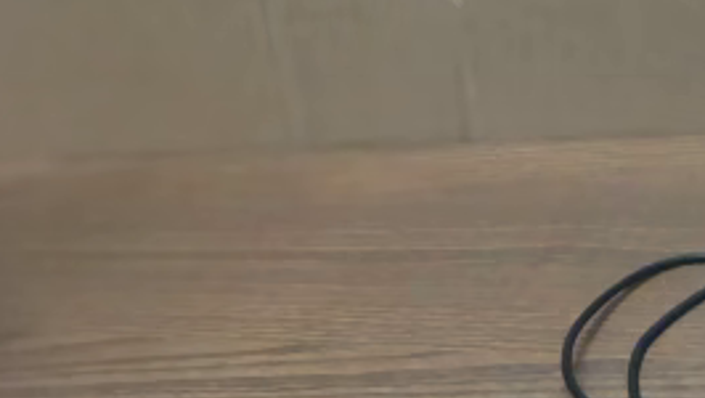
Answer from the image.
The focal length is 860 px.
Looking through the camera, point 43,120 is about 78.4 cm away.
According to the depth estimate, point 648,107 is 59.8 cm from the camera.
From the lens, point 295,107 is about 69.2 cm away.
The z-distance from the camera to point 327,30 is 65.3 cm.
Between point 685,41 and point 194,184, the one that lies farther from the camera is point 194,184.
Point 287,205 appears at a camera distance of 61.2 cm.
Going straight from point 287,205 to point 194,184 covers 10.3 cm.
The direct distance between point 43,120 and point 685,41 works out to 54.6 cm.
